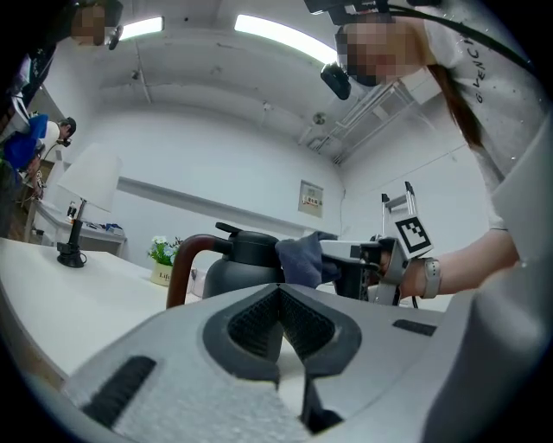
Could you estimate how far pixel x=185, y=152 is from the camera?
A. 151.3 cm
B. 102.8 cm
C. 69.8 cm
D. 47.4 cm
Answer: A. 151.3 cm
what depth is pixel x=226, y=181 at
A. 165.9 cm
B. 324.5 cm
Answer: A. 165.9 cm
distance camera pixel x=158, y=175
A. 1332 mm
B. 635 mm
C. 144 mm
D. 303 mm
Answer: A. 1332 mm
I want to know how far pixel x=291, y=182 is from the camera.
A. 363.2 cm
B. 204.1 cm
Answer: B. 204.1 cm
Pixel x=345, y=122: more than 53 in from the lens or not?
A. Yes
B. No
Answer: A. Yes
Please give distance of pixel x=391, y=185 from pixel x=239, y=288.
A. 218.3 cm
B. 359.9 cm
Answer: A. 218.3 cm
